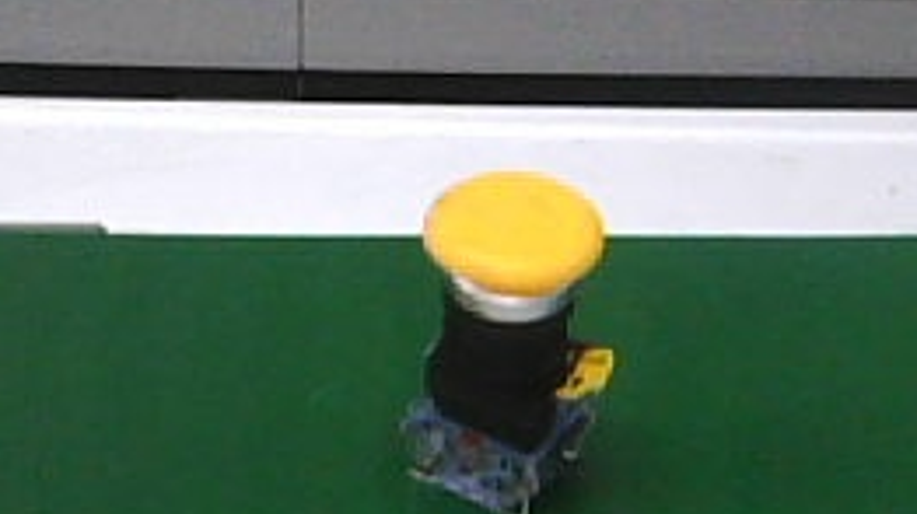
<question>Give the depth of the yellow button at (519, 236) relative to the camera. Give it in m. Number only.</question>
<answer>0.347</answer>
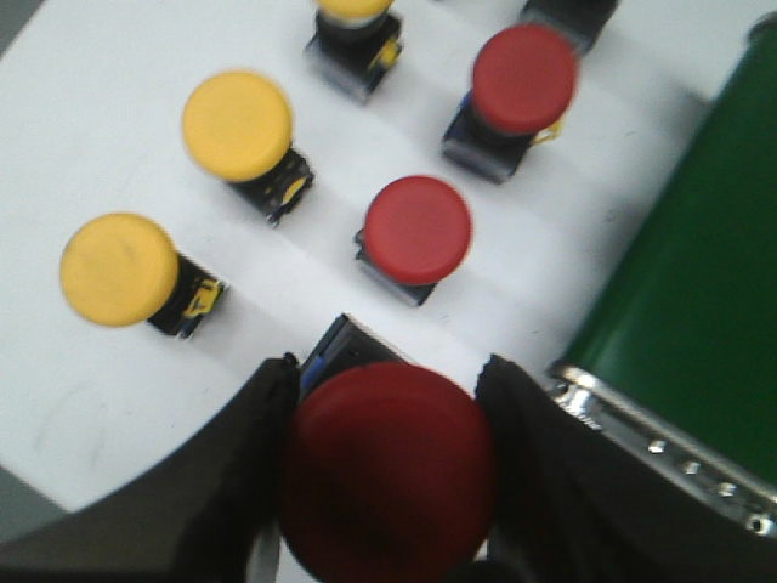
<question>Give the depth of the red button at (417, 224) relative to the camera. Give it in m. Number only.</question>
<answer>0.205</answer>
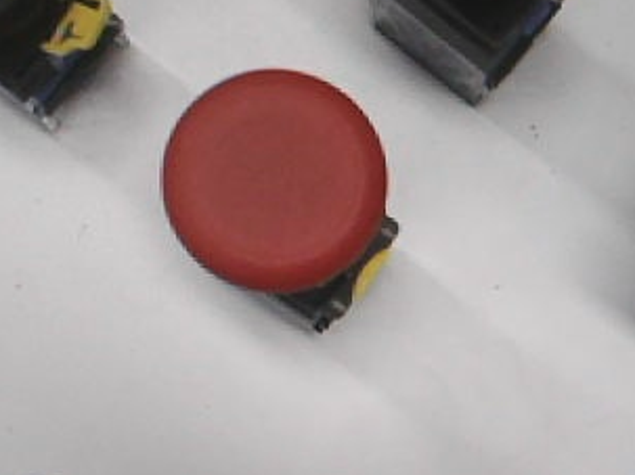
<question>Give the depth of the red button at (273, 160) relative to the camera. Give it in m. Number only.</question>
<answer>0.174</answer>
